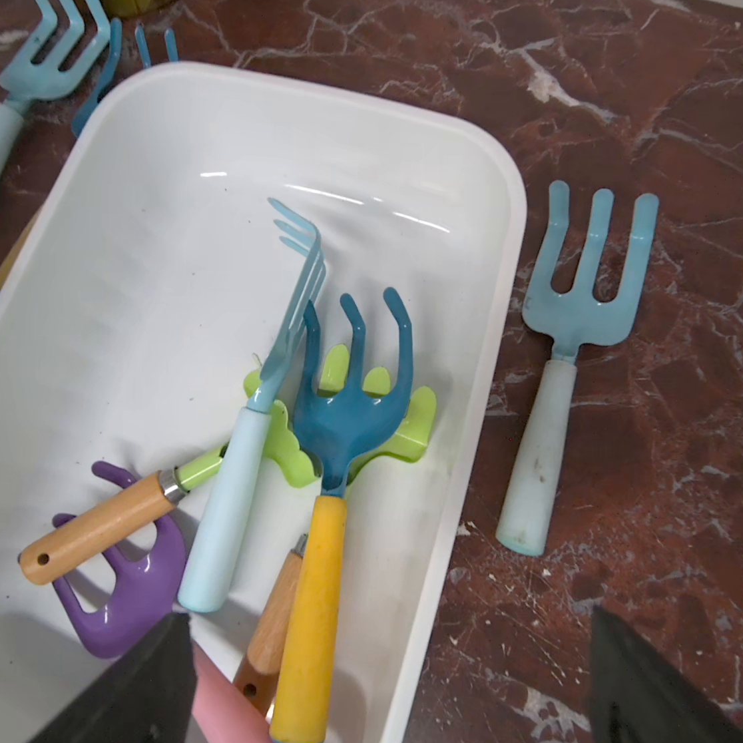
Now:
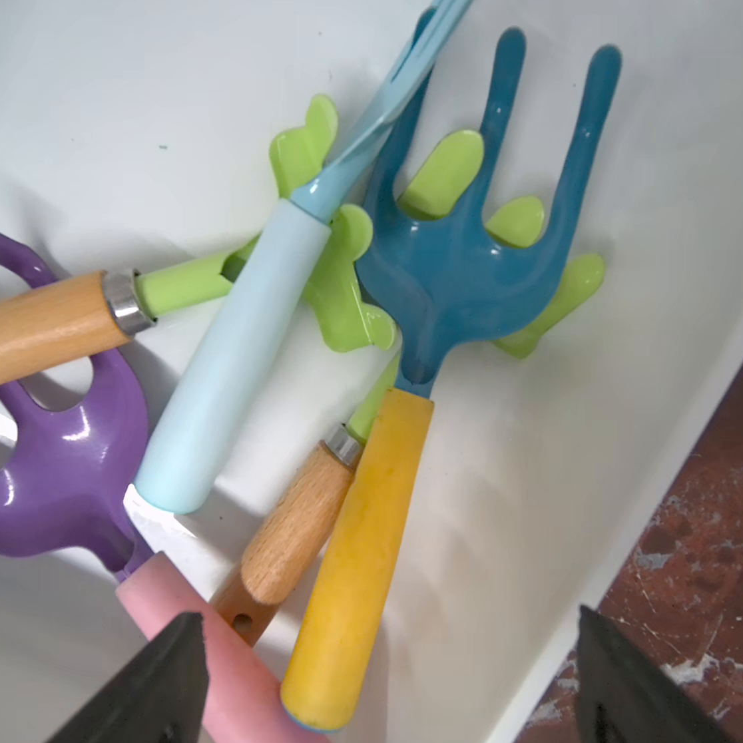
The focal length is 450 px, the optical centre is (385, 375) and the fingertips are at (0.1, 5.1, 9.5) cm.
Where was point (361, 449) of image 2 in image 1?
[306, 540]
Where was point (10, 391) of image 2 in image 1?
[112, 553]
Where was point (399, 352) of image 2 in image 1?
[322, 475]
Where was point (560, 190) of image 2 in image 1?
[401, 358]
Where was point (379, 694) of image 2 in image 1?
out of view
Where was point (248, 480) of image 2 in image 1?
[253, 591]
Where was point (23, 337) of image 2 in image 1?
[120, 515]
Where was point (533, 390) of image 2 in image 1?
[432, 482]
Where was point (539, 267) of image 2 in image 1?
[396, 403]
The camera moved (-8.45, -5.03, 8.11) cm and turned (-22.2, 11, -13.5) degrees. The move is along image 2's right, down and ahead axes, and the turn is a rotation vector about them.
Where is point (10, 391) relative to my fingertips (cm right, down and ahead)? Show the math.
Match in image 1: (112, 553)
Lens distortion: small, but non-square pixels can throw off triangulation
Depth ≈ 15.1 cm
Right of the camera = (x - centre x) · depth / focal length = (10 - 385) · 15.1 / 450 = -12.6 cm
Down from the camera = (y - centre y) · depth / focal length = (391 - 375) · 15.1 / 450 = 0.5 cm
Offset = (right, down, depth) - fingertips = (-12.6, 0.5, 15.1) - (0.1, 5.1, 9.5) = (-12.7, -4.6, 5.6) cm
Between the fingers? no
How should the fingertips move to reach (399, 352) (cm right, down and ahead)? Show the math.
Match in image 1: (322, 475)
Lens distortion: small
Without the rotation = (322, 475) rotated by (22.2, -11, 13.5) degrees = (229, 271)
Disparity in x = 229 - 399 = -170 px
Pixels from centre = 229 - 385 = -156 px
Depth = (focal length · move right - pixels from centre · move ahead) / disparity = (450 · (-8.45) - (-156) · 8.11) / (-170) = (-3802.5 - (-1265.16)) / (-170) = -2537.34 / (-170) = 14.9 cm
Right of the camera = (x - centre x) · depth / focal length = (399 - 385) · 14.9 / 450 = 0.5 cm
Down from the camera = (y - centre y) · depth / focal length = (352 - 375) · 14.9 / 450 = -0.8 cm
Offset = (right, down, depth) - fingertips = (0.5, -0.8, 14.9) - (0.1, 5.1, 9.5) = (0.4, -5.9, 5.4) cm
Between the fingers? no
